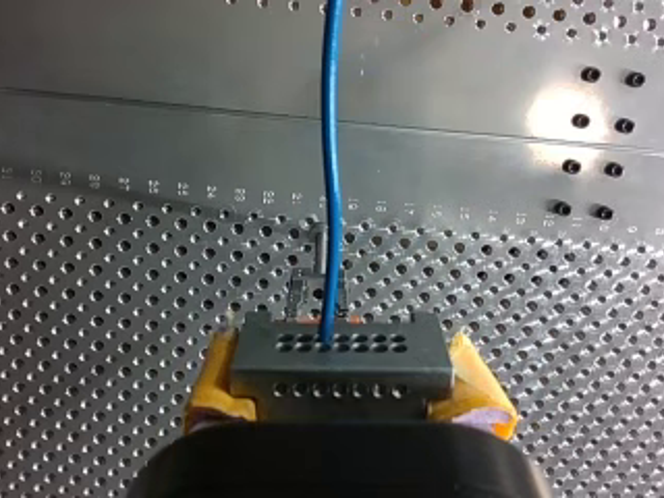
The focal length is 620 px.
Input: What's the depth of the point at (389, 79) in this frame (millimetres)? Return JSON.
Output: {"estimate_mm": 418}
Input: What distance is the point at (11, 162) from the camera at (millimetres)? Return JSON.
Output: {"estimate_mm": 431}
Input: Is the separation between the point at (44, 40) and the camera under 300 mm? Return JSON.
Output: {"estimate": false}
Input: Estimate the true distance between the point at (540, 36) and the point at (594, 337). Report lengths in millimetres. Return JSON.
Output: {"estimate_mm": 222}
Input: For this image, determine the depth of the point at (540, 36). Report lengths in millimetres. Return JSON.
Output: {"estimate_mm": 412}
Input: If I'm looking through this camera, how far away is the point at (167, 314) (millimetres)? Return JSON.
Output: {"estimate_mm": 466}
